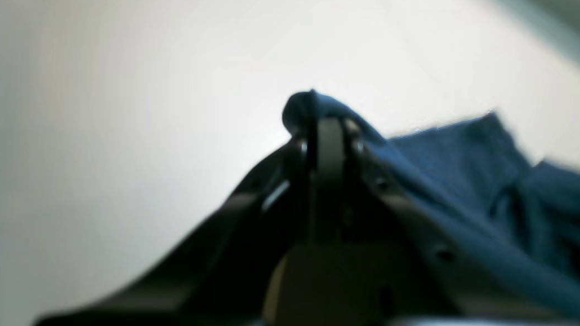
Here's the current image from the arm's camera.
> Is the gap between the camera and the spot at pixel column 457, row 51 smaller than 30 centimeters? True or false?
False.
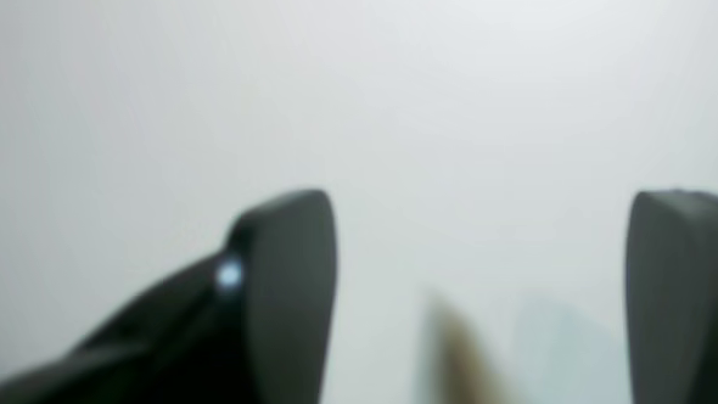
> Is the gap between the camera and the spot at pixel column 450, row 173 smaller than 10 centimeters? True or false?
False.
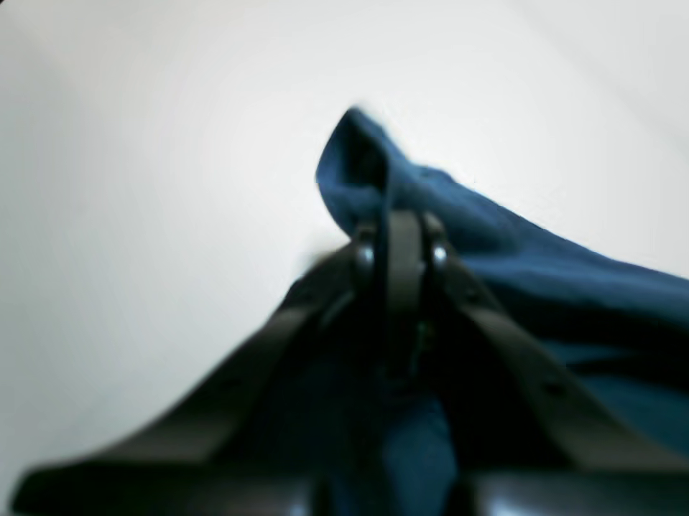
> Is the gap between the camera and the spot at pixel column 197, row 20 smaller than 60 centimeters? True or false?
True.
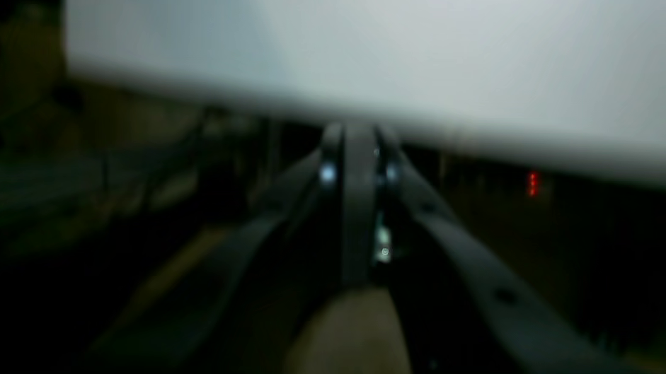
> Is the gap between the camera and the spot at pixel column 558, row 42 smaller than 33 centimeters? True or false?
True.
